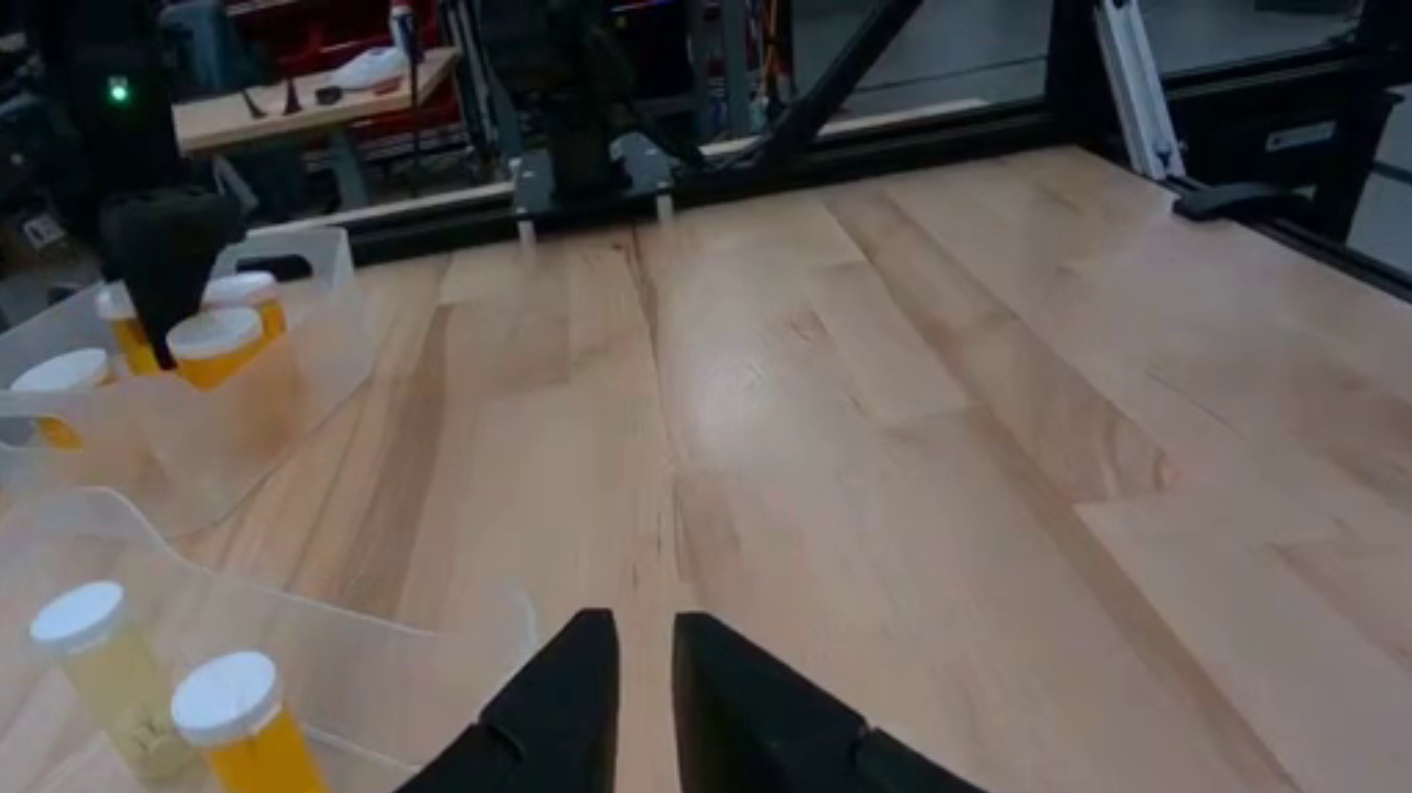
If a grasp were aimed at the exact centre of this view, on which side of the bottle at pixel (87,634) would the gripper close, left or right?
right
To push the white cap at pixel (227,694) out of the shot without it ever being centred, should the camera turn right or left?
right
